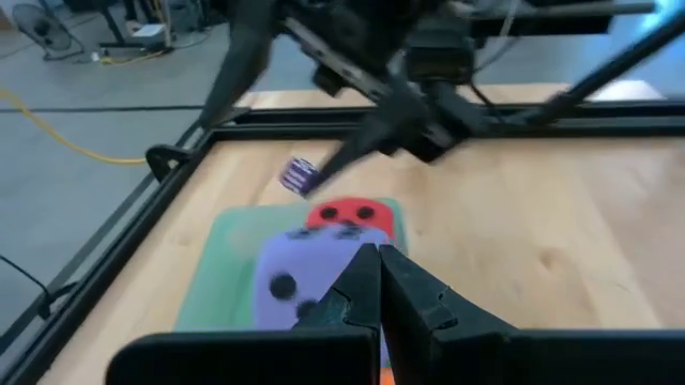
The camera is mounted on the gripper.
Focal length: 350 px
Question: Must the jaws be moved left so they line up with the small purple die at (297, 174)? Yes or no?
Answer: yes

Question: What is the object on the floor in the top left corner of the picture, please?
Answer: A fan

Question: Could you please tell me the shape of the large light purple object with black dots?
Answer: A cube with rounded corners

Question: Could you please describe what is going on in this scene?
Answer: A wooden work surface with a black frame holds a translucent green item with red and purple dice on or near it. A blurry black robotic gripper reaches in from above, near a small dark purple cube, and more black gripper parts show at the bottom. Behind the table there is a grey floor with a fan and some cables.

